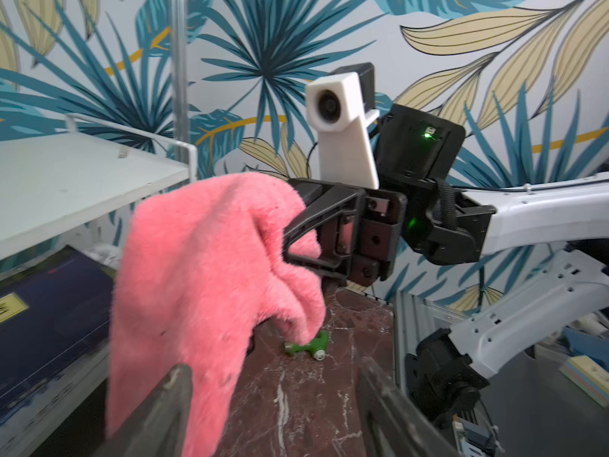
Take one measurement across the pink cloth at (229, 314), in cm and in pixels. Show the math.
Physical span ≈ 12.7 cm
Endpoints: (112, 309), (322, 319)
Span in pixels = √((322 − 112)² + (319 − 309)²) = 210 px
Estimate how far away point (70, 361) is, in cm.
24.3
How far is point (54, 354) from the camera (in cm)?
24.5
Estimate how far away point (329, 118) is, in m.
0.19
